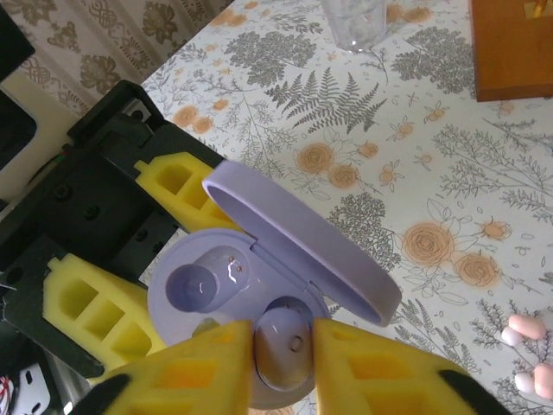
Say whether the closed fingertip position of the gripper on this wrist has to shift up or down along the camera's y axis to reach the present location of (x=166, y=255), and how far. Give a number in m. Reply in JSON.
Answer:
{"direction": "up", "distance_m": 0.021}

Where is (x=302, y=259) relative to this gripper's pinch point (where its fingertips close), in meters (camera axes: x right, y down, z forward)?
(0.006, -0.019, 0.011)

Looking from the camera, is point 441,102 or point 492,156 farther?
point 441,102

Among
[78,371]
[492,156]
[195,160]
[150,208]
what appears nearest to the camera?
[78,371]

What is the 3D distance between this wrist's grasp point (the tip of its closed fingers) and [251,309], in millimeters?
12

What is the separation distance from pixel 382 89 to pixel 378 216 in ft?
0.535

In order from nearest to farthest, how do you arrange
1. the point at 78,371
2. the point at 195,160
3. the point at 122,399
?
the point at 122,399
the point at 78,371
the point at 195,160

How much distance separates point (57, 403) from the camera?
331mm

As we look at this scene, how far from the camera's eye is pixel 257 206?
0.071m

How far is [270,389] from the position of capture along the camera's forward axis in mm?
93

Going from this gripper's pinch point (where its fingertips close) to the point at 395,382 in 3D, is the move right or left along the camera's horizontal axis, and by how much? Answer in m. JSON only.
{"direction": "right", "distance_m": 0.020}

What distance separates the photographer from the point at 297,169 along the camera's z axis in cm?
37.3

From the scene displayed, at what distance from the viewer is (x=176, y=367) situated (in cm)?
7.0

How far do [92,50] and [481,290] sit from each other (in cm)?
64.4

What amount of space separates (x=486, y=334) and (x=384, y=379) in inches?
8.91

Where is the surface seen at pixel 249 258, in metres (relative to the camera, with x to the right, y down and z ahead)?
(-0.009, 0.015, 0.103)

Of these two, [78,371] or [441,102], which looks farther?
[441,102]

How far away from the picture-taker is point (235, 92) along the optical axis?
470 millimetres

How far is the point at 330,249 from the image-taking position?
0.069m

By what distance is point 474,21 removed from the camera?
1.219ft

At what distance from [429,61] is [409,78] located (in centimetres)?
3.2

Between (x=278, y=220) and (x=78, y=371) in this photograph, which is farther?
(x=78, y=371)

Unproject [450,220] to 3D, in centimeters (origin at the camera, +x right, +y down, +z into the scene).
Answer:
(15.1, 1.1, 29.5)

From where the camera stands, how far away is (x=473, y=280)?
26.6cm

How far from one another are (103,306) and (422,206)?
10.95 inches

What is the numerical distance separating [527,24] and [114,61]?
60.2 cm

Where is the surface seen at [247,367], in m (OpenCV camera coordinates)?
(-0.008, 0.039, 0.083)
